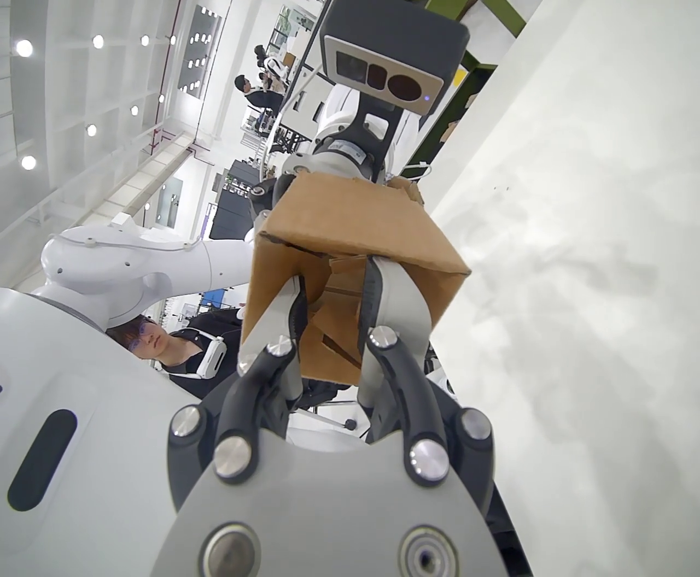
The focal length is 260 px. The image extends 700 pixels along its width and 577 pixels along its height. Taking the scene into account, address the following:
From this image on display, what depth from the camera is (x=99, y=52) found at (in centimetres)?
374.5

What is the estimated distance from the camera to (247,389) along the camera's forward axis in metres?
0.072

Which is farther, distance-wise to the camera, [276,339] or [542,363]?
[542,363]

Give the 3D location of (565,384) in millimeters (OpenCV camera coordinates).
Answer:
(255, 112, 264)

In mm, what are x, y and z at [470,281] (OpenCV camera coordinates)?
(221, 0, 412)

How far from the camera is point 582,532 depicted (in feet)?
0.693

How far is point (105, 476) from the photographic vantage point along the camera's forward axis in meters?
0.200

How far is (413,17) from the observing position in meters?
0.109

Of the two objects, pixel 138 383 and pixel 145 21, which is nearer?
pixel 138 383

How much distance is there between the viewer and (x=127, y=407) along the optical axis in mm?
236

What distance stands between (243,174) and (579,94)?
5398 millimetres

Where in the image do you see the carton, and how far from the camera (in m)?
(350, 234), 0.105 m

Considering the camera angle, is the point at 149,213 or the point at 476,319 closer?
the point at 476,319

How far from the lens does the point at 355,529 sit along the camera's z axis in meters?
0.049

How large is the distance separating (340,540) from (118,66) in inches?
266.70

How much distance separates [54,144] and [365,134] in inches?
226.79

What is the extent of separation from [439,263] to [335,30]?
11.7cm

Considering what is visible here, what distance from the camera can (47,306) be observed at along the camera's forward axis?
24.5 cm
